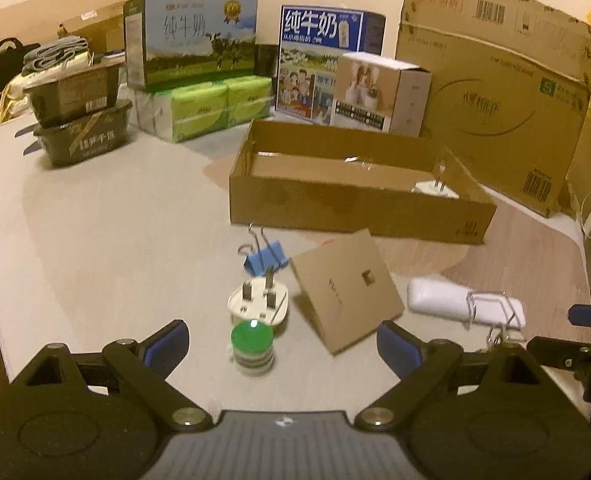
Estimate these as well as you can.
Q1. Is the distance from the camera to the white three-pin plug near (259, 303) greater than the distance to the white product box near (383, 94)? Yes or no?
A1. no

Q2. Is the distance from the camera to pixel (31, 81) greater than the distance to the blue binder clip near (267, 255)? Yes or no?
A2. yes

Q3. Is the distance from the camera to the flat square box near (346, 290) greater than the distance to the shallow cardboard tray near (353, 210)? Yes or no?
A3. no

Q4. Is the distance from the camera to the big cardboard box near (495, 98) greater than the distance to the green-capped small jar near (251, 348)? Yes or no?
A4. yes

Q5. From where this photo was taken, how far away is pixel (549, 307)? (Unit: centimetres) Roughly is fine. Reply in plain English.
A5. Pixel (549, 307) is at a depth of 30 cm.

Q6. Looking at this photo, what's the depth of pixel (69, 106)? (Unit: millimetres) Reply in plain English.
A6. In camera coordinates, pixel (69, 106) has a depth of 421 mm.

